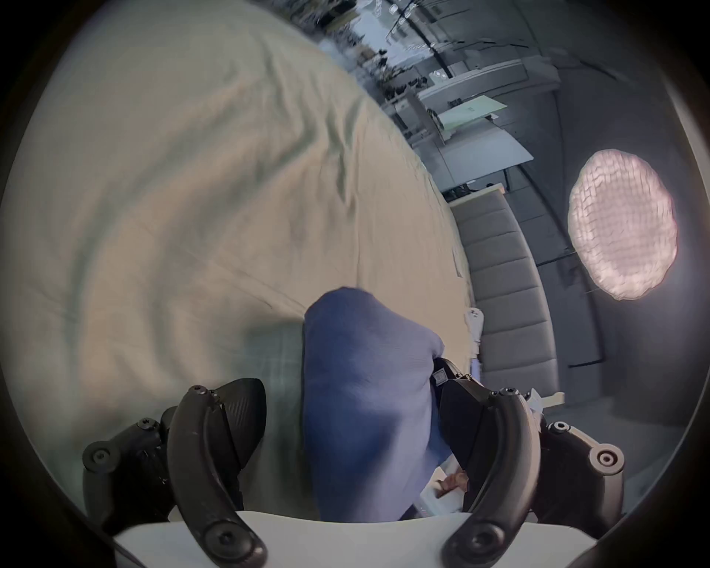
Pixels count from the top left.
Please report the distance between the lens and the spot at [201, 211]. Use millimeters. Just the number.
98
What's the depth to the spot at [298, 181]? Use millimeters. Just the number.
173
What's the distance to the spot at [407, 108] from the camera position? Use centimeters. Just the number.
407.3
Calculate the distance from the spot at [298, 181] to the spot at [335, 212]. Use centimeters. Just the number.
5.0
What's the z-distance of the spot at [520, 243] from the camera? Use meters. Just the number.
0.818
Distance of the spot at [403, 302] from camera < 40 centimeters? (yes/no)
Yes
